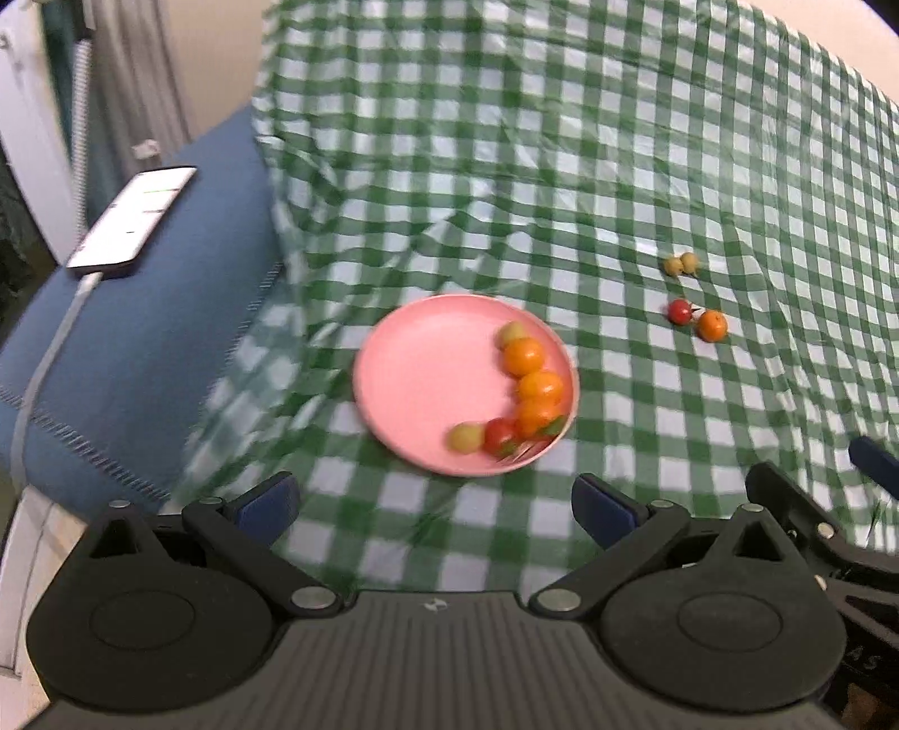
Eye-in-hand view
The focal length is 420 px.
In reality, the orange fruit at (522, 356) is 38 millimeters wide.
The pink plate at (428, 371) lies at roughly 388 millimeters from the camera.
Between the phone at (110, 249) and the orange fruit at (522, 356), the one that comes first in depth is the phone.
Of the green checked cloth at (529, 153) and the red tomato at (500, 442), the one nearer the lens is the red tomato.
